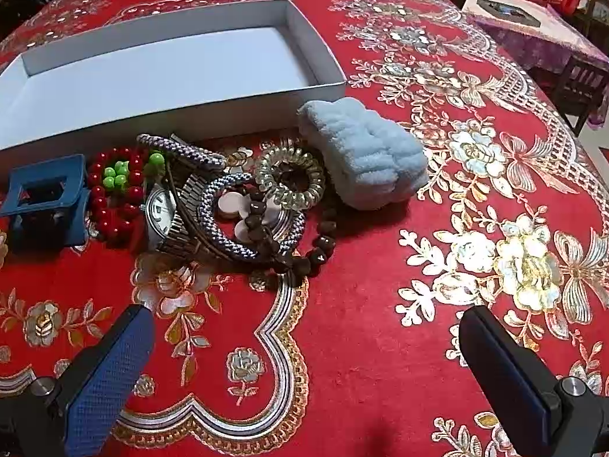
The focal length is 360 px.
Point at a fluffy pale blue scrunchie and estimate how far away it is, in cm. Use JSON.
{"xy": [374, 161], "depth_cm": 18.2}
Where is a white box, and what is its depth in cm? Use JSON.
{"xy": [231, 69], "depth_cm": 31.3}
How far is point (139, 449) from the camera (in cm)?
11.8
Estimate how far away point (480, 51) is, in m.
0.38
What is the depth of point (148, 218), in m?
0.17
